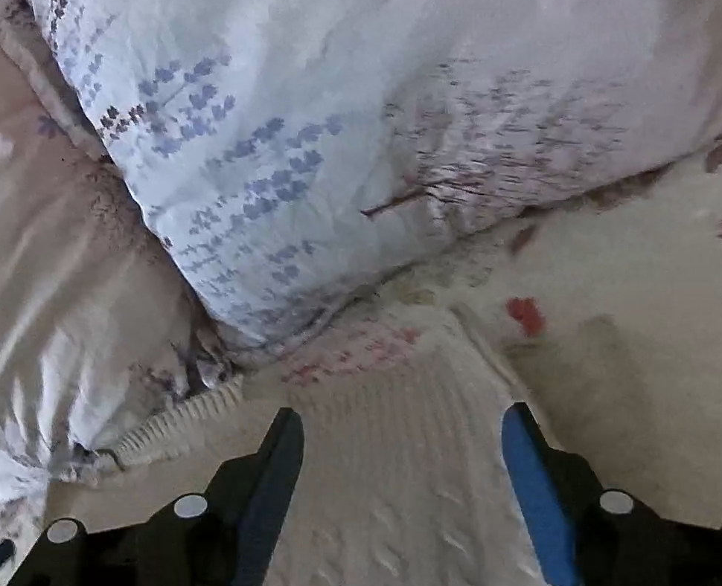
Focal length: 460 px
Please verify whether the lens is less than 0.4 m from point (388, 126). yes
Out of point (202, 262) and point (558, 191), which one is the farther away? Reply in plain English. Of point (202, 262) and point (558, 191), the more distant from the viewpoint is point (202, 262).
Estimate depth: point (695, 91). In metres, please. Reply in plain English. Looking through the camera, point (695, 91) is about 0.175 m away.
